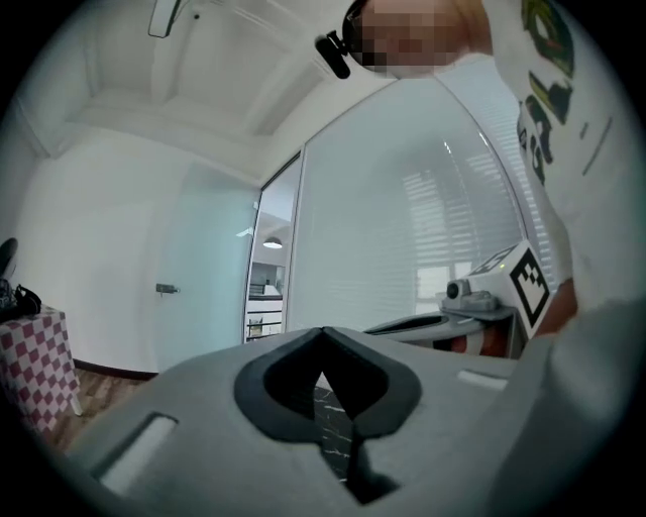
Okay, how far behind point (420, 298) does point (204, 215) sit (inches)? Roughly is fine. 33 inches
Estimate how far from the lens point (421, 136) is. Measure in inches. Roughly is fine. 18 inches
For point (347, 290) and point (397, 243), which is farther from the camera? Point (347, 290)
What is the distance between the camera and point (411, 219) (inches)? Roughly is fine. 20 inches
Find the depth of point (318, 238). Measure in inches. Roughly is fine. 32 inches
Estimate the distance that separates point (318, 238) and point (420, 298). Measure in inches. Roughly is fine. 22 inches
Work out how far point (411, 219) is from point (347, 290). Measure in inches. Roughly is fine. 15 inches
